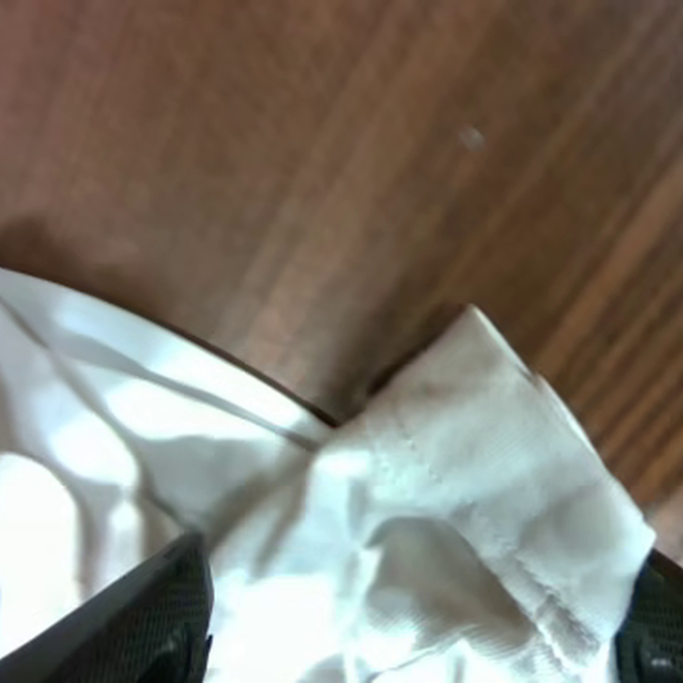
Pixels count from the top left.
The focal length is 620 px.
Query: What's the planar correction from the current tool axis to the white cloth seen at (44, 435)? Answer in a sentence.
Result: You point straight at the white cloth seen at (44, 435) after moving 6.9 centimeters left and 0.8 centimeters up.
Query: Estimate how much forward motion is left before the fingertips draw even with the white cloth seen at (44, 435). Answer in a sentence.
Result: The approach-axis offset between the TCP and the white cloth seen at (44, 435) is 2.3 centimeters.
